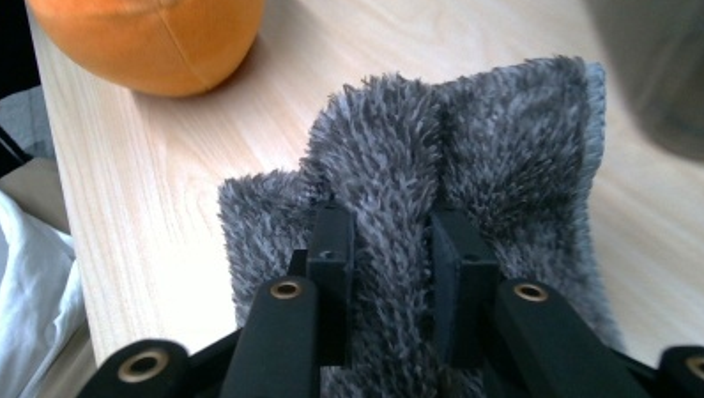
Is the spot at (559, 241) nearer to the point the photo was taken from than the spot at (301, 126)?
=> yes
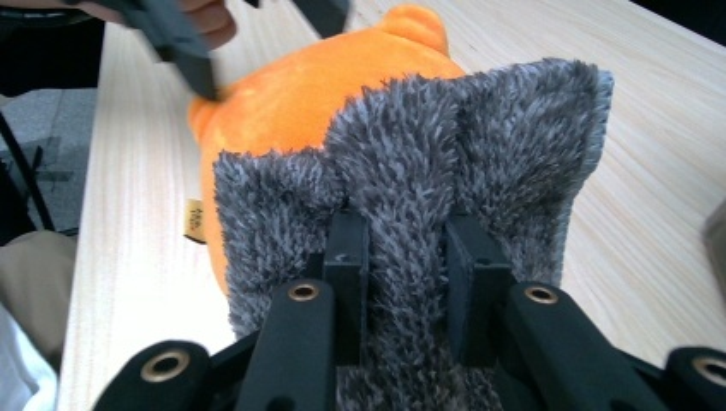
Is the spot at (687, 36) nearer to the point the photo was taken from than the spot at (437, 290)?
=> no
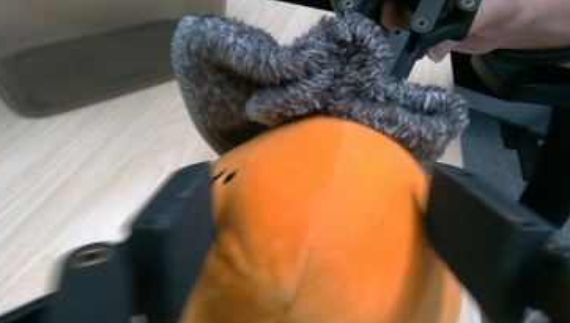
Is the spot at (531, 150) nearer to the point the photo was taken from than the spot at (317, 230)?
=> no
